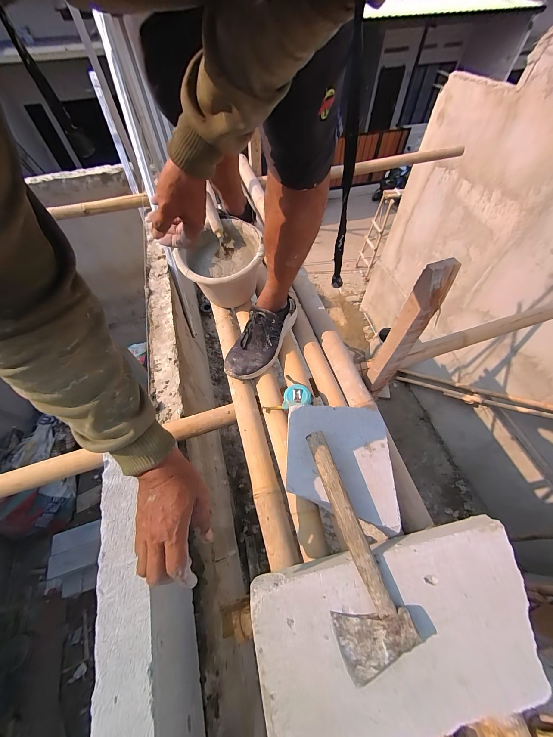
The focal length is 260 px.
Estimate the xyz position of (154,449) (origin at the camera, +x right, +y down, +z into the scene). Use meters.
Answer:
(-0.155, 0.103, 0.333)

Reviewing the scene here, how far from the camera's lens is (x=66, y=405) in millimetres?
280

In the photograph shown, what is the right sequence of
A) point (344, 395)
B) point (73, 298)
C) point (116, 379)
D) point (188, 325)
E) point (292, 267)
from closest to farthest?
point (73, 298)
point (116, 379)
point (292, 267)
point (344, 395)
point (188, 325)

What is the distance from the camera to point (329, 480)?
0.45 m

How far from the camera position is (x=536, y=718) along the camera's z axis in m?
0.38

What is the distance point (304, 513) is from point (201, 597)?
0.29 meters

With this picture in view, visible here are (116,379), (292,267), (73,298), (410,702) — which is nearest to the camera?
(73,298)

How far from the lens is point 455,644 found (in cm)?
37.5

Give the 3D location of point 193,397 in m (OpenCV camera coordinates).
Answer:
(-0.292, 0.103, 0.918)

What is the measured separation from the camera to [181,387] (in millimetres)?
823

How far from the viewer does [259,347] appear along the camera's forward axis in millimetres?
683

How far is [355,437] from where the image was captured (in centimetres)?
52.8

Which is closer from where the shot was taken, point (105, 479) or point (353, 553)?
point (353, 553)

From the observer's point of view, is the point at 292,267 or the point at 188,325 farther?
the point at 188,325

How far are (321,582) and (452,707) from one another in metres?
0.21

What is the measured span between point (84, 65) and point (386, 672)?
232.0 cm

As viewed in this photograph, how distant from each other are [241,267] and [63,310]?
21.64 inches

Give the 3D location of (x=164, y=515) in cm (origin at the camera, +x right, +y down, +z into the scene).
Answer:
(-13.7, 17.8, 31.9)

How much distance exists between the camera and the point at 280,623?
38.1 cm

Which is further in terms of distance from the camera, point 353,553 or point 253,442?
point 253,442

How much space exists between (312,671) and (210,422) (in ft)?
1.58

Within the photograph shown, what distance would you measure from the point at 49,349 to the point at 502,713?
711 mm

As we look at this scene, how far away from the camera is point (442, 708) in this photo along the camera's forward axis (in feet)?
1.13
